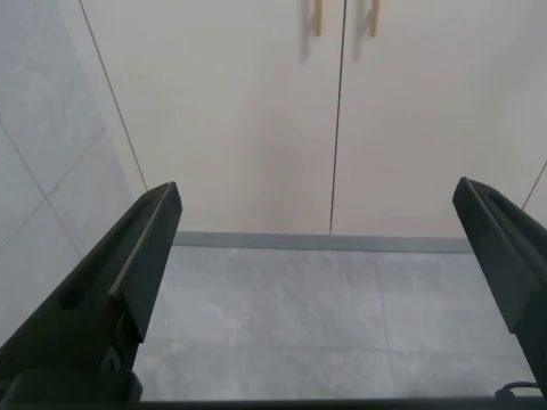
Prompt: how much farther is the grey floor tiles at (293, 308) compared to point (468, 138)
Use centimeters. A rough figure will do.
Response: Around 22 cm deeper.

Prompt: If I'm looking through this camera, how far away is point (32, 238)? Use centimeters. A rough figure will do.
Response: Roughly 55 cm from the viewpoint.

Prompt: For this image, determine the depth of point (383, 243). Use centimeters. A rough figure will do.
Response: Estimated at 98 cm.

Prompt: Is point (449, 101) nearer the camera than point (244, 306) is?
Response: Yep

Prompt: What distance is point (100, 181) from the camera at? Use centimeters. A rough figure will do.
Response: The depth is 72 cm.

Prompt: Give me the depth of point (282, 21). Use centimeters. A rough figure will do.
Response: Somewhere near 57 cm.

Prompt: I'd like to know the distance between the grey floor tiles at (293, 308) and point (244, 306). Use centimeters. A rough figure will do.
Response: Straight line: 12 cm.

